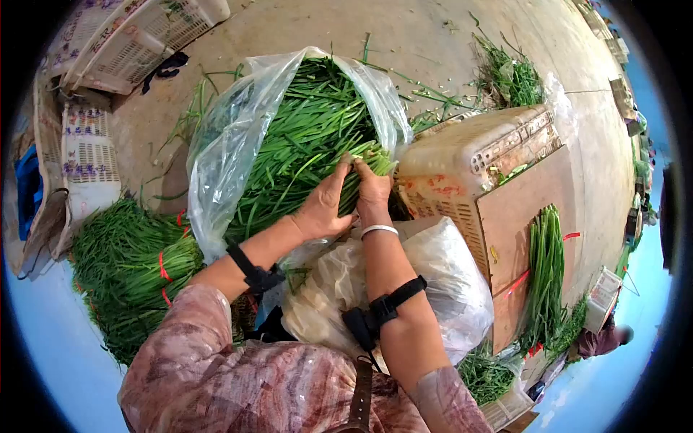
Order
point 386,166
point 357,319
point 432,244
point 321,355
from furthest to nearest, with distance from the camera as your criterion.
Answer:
point 386,166
point 432,244
point 357,319
point 321,355

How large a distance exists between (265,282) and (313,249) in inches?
5.34

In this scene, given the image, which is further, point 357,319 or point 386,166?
point 386,166

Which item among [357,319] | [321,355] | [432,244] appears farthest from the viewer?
[432,244]

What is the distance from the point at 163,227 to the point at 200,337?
58.4cm

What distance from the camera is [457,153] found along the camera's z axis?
0.327m

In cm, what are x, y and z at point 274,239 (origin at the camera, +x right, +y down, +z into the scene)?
(-10.4, 3.2, 34.0)

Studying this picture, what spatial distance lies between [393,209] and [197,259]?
569 mm

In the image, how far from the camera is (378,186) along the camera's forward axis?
371 millimetres

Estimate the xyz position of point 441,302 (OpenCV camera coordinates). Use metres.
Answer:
(0.153, 0.126, 0.293)

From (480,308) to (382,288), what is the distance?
0.598ft

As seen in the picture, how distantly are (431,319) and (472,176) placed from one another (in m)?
0.242

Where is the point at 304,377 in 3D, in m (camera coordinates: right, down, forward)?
(-0.037, 0.165, 0.185)

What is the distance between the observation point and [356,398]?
171 mm

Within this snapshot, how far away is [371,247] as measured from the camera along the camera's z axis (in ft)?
1.122

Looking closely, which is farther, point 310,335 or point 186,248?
point 186,248

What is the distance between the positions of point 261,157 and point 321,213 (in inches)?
8.78

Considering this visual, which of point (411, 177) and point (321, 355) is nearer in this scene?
point (321, 355)

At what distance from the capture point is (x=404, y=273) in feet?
0.984

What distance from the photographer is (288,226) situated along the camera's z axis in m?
0.346

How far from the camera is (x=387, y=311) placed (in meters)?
0.265

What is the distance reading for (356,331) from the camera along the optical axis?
0.292 metres

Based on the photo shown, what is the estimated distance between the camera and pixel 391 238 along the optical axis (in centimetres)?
34.0
